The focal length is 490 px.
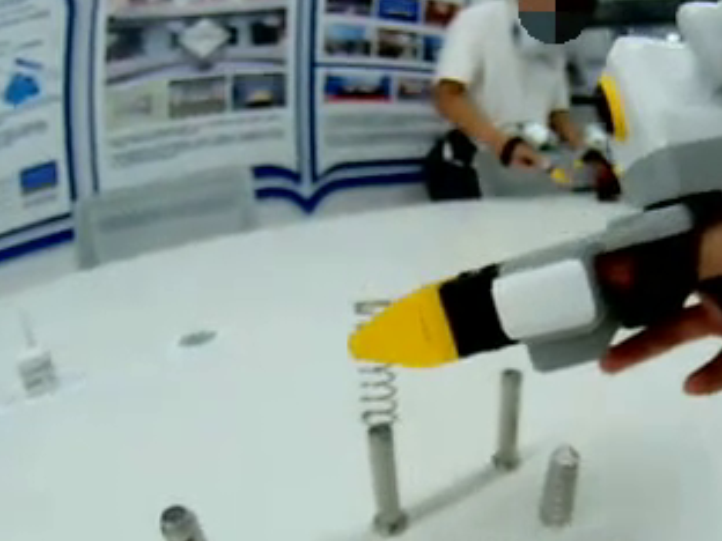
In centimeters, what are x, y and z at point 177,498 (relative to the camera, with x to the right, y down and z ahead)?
(-11.2, 12.3, 24.7)

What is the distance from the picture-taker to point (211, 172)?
1089 mm

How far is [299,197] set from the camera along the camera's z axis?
94.24 inches

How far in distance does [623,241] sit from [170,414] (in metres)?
0.326

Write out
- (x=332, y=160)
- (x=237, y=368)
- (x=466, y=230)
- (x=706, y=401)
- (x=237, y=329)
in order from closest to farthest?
1. (x=706, y=401)
2. (x=237, y=368)
3. (x=237, y=329)
4. (x=466, y=230)
5. (x=332, y=160)

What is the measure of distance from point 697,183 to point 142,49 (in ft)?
7.318

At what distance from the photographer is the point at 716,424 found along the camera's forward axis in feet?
0.839

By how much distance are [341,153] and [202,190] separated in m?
1.447

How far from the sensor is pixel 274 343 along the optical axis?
0.457 meters

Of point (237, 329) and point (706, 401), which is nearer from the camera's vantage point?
point (706, 401)

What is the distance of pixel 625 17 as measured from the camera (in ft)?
7.459

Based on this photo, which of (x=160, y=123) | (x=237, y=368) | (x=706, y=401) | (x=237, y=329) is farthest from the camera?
(x=160, y=123)

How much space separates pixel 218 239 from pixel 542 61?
43.85 inches

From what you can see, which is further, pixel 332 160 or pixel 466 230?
pixel 332 160

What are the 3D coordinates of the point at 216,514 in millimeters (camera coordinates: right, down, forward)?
(-84, 125, 234)

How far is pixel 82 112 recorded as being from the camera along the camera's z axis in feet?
5.809

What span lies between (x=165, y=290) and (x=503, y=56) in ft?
3.916

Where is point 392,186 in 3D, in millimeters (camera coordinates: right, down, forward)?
(158, -460, 2645)

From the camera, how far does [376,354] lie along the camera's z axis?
0.178 m

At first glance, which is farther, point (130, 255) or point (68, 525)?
point (130, 255)

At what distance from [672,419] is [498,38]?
1378mm

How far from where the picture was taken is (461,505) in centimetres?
22.4

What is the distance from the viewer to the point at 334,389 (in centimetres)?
36.0
